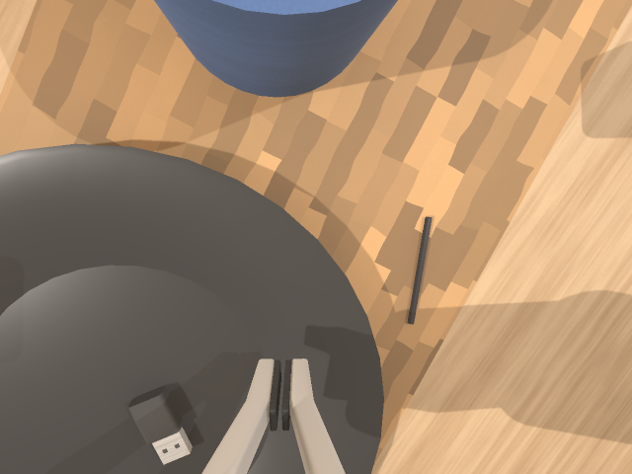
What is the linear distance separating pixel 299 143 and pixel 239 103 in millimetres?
28

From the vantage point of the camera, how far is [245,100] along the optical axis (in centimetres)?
15.2

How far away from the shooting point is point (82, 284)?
0.502 ft

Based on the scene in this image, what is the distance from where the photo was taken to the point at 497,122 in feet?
0.538

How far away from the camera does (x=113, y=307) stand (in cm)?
15.6

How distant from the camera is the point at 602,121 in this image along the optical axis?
170 mm

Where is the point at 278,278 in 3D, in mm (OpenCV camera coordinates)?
(-14, 16, 153)

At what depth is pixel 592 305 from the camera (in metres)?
0.185

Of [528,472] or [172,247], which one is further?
[528,472]

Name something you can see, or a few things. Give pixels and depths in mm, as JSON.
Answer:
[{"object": "plug", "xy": [161, 424], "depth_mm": 158}, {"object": "plate", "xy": [167, 311], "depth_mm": 159}]

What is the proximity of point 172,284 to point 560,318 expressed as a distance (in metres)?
0.175

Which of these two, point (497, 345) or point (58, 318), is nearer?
point (58, 318)

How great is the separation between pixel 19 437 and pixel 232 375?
0.293ft

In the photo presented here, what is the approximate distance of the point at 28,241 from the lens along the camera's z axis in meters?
0.142

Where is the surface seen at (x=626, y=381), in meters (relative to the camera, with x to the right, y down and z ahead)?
(0.154, 0.072, 0.195)

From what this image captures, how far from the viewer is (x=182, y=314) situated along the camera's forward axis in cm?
15.9

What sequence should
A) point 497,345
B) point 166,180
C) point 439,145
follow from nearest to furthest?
point 166,180 → point 439,145 → point 497,345

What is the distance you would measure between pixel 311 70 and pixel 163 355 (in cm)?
12.4
